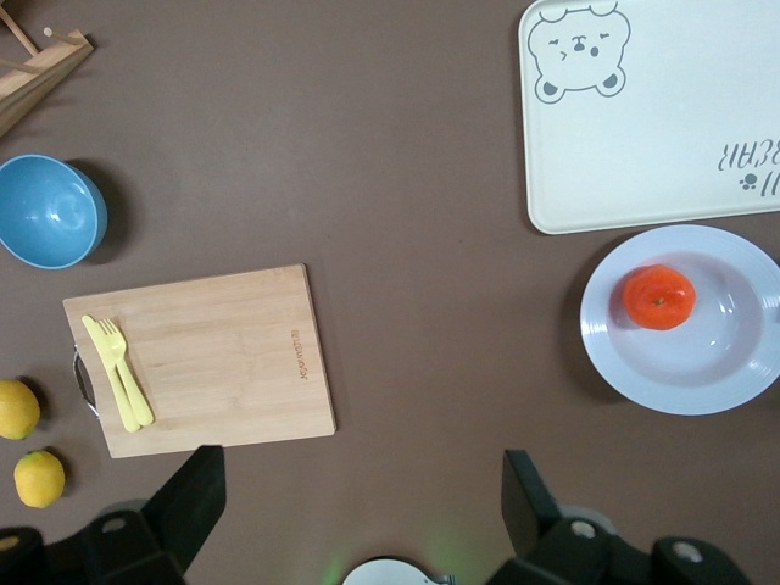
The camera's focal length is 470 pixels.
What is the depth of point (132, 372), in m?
0.642
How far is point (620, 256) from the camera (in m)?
0.586
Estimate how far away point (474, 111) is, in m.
0.565
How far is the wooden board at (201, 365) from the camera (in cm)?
66.0
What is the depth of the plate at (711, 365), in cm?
61.3
